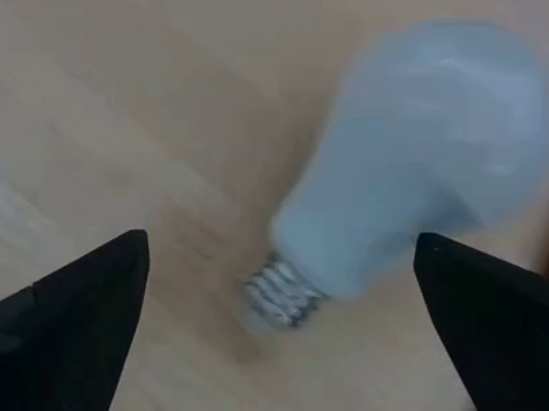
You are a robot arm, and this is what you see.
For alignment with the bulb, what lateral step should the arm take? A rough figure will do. About 2 centimeters right, I think.
